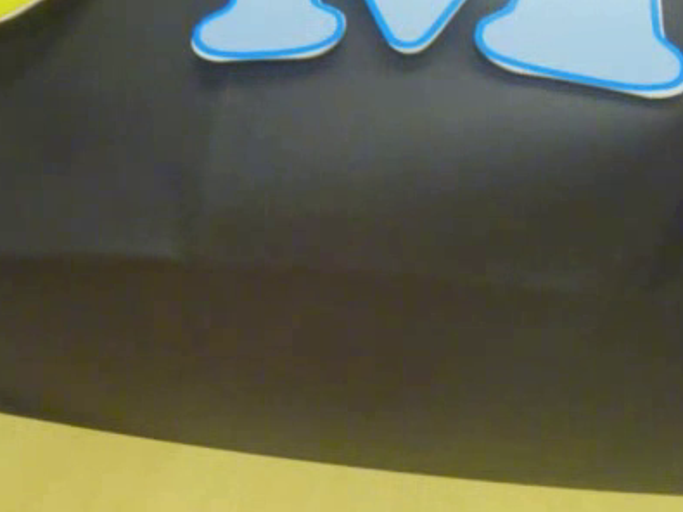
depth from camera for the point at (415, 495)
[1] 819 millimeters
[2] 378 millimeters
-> 2
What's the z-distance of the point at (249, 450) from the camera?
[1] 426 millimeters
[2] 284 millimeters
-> 1
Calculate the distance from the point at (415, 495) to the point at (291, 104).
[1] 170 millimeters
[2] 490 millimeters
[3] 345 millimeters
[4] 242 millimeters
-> 3
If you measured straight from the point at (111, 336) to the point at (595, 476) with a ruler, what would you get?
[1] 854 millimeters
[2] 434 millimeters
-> 2
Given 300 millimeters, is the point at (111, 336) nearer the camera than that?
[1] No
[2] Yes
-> 1
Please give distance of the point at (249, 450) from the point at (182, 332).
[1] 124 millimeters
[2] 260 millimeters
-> 1
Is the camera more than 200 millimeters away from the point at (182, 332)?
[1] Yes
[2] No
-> 1
